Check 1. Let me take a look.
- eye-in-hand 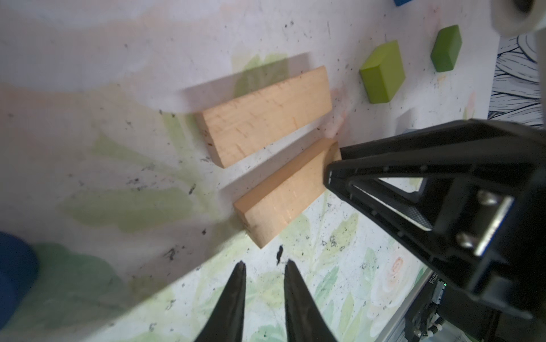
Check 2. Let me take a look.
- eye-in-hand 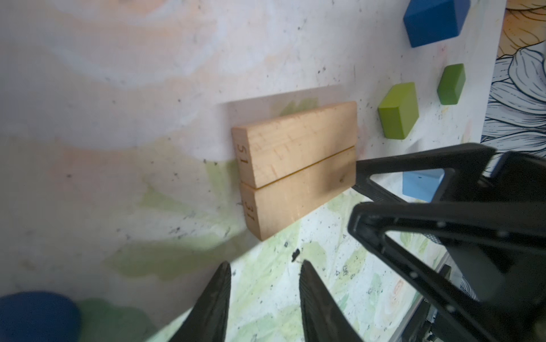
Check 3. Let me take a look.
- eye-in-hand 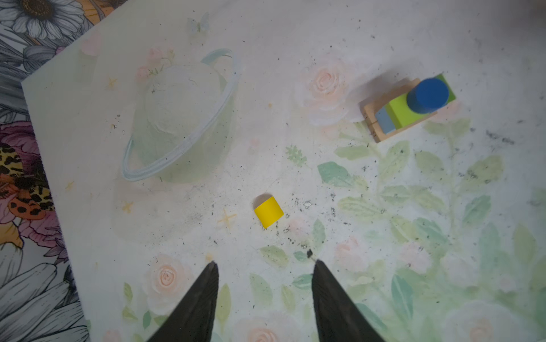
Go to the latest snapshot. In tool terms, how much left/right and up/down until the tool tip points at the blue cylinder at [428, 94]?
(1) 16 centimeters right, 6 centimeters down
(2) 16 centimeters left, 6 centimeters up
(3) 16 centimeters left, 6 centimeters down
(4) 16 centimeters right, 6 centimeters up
4
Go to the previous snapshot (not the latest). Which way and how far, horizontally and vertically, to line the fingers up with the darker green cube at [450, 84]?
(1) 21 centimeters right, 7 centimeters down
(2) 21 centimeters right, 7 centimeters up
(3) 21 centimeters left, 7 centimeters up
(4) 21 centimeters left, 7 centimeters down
2
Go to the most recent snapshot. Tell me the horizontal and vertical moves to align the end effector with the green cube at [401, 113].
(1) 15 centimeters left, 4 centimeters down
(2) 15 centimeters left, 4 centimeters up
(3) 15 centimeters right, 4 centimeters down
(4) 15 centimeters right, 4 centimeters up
4
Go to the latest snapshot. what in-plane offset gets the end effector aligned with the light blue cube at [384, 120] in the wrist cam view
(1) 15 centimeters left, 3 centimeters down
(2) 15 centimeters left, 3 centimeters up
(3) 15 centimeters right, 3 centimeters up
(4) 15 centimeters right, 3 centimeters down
3
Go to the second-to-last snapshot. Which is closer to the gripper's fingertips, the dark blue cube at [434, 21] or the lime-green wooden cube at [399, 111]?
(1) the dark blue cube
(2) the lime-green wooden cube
2
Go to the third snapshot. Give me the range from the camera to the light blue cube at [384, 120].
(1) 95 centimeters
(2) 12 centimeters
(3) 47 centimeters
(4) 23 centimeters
4
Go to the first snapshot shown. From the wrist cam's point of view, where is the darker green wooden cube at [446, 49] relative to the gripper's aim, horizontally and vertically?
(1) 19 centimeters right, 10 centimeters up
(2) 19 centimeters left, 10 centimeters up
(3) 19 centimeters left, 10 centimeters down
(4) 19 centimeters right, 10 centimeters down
1
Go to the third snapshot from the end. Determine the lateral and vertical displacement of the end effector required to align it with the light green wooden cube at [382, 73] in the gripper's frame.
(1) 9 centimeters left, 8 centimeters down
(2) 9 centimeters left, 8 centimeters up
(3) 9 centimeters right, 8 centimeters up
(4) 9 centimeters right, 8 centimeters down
3
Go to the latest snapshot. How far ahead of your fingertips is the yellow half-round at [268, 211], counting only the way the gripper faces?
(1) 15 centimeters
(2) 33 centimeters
1
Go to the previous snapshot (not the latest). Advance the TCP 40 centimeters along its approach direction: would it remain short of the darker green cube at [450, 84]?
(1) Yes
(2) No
2
